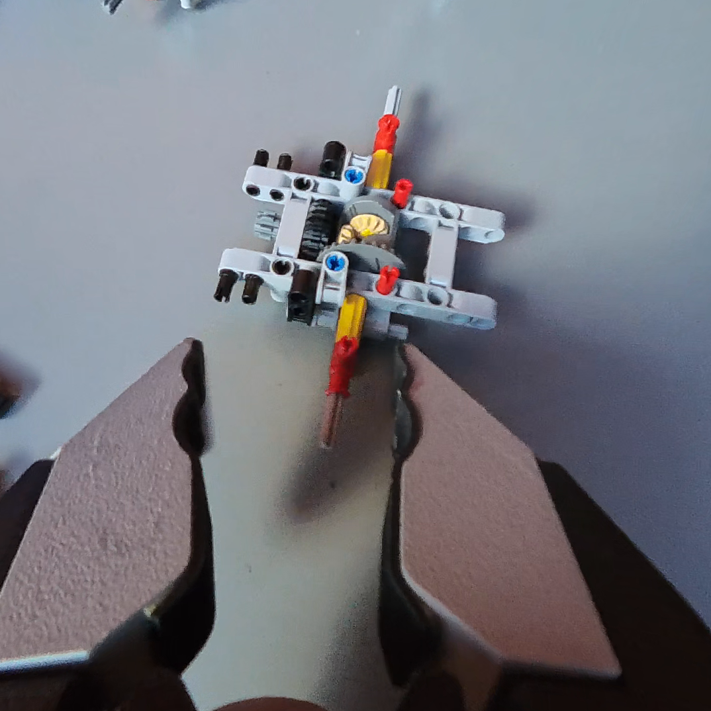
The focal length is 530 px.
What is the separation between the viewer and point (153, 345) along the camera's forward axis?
0.17 meters

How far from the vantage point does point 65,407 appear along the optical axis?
15.5 centimetres

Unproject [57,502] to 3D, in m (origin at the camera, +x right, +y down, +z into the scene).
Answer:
(-0.047, 0.023, 0.078)

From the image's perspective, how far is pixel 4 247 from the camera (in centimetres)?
17.0

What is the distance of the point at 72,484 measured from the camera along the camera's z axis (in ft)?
0.27

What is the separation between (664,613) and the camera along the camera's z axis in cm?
7.0

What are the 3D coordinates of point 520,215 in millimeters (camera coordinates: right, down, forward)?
(58, -50, 209)

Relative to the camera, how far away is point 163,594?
65mm

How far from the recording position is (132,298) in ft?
0.56

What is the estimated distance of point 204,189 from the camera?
0.626 ft

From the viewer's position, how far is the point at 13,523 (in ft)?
0.24
